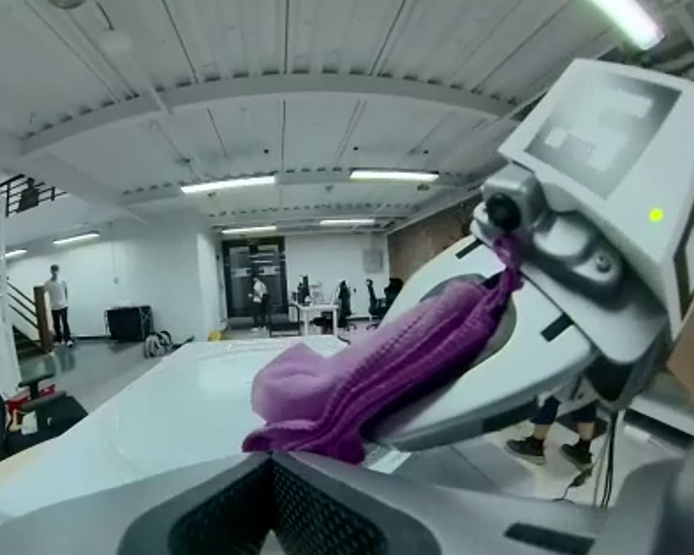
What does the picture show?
A robot gripper is holding a piece of fabric over a white table in a large indoor workspace, with people in the background.
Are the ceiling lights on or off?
The ceiling lights are on.
I need to know if pixel (x=332, y=175) is closer than 7.4 metres to the camera. (Y/N)
Y.
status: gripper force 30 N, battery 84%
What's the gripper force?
The gripper force is 30 N.
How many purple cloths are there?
There is one purple cloth.
